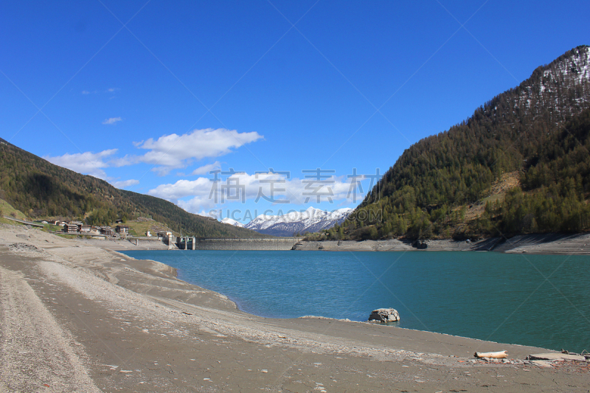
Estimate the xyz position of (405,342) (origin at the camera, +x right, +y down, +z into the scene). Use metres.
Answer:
(4.21, 5.54, 12.43)

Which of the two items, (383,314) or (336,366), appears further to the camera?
(383,314)

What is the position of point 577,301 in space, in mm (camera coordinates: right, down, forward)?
(17831, 6666, 20703)

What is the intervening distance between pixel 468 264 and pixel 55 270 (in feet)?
170

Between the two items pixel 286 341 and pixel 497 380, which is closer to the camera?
pixel 497 380

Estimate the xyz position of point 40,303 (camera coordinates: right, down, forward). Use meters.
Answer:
(-8.88, 3.74, 11.45)

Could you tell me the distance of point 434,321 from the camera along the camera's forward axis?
17422mm

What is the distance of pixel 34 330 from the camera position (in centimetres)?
809

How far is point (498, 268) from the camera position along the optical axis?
43156 mm

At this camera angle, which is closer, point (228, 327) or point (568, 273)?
point (228, 327)

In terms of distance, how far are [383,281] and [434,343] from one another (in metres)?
22.7

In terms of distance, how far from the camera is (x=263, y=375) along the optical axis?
6.50 meters

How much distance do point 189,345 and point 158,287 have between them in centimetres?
1585

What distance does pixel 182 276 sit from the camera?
39.5m

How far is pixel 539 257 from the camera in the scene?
2352 inches

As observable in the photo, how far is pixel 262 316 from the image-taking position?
61.2 feet

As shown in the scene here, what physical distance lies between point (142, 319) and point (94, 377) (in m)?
5.77

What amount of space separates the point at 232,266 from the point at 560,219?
74.2 metres

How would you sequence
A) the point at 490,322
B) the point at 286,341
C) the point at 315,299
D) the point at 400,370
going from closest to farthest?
the point at 400,370 → the point at 286,341 → the point at 490,322 → the point at 315,299

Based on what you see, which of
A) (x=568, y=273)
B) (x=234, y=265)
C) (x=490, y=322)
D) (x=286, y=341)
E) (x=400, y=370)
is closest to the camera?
(x=400, y=370)

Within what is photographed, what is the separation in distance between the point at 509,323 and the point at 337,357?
12.7 metres

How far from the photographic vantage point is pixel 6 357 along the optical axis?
238 inches

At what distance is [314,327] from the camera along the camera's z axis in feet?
48.5
